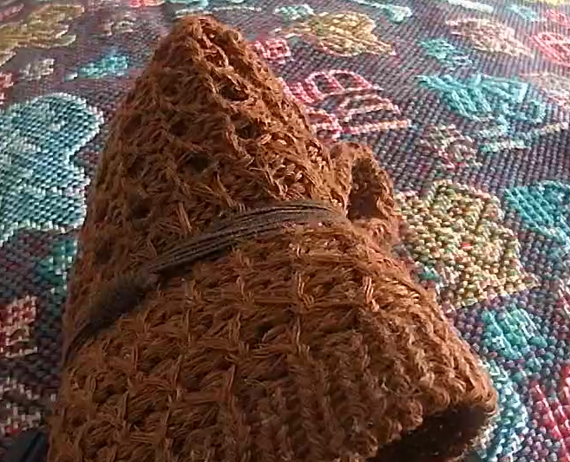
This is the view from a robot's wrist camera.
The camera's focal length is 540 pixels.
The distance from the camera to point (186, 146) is 9.3 cm.
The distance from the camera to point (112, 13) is 29.1 cm.
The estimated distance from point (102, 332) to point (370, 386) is 4.6 cm.
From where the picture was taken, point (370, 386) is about 6.1 cm away.
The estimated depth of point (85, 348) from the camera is 8.3 cm.
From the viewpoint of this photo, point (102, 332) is 8.3 cm away.
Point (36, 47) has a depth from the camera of 26.5 cm.
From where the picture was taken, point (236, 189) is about 8.9 cm away.
